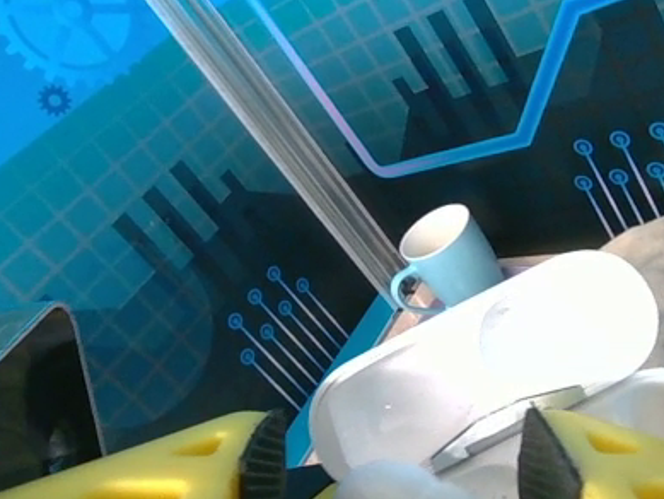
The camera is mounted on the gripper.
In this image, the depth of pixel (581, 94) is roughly 0.560 meters.
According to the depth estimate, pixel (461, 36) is 0.589 meters from the camera.
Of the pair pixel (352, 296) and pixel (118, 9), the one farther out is pixel (352, 296).
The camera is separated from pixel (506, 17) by 0.548 meters.
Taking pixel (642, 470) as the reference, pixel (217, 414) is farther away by 0.677 meters.
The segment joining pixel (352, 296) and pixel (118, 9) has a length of 0.438 meters.
